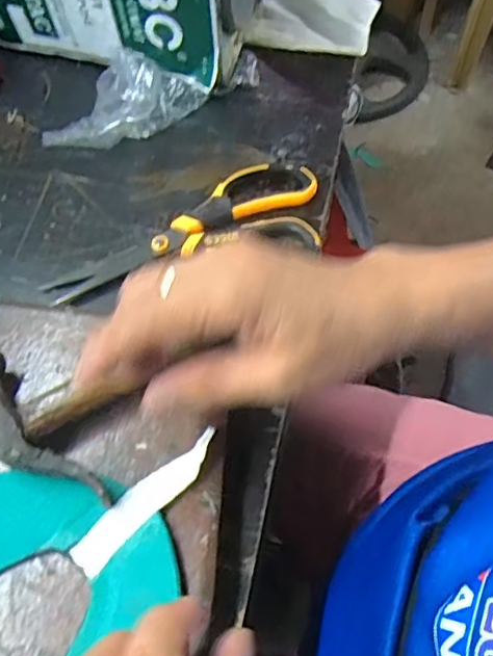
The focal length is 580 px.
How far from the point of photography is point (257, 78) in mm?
500

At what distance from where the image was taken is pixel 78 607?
281mm

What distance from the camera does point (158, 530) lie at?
0.293 m

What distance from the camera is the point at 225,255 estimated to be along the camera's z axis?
0.785ft

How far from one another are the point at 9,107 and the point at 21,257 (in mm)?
154

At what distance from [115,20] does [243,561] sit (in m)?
0.407

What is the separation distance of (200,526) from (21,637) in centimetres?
9.7

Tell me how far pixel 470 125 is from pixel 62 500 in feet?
4.879

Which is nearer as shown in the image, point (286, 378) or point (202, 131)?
point (286, 378)

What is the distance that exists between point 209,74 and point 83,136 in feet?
0.401

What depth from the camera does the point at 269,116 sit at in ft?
1.592

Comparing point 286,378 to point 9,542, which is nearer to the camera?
point 286,378

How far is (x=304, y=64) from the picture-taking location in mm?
515

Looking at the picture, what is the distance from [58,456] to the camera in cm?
29.7

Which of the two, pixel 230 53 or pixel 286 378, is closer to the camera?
pixel 286 378

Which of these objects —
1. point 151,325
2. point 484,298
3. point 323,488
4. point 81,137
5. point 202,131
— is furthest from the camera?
point 323,488

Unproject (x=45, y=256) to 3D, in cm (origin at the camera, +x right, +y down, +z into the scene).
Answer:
(-14.1, -5.0, 41.5)

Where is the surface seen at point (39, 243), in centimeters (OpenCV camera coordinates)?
(-14.8, -6.0, 42.1)

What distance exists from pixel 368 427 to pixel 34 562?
29.5 cm

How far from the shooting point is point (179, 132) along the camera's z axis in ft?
1.569

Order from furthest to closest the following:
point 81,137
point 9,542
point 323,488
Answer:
1. point 323,488
2. point 81,137
3. point 9,542

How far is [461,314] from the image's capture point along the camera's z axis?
0.266 m

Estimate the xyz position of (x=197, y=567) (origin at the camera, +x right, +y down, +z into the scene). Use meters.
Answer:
(-0.025, 0.120, 0.291)
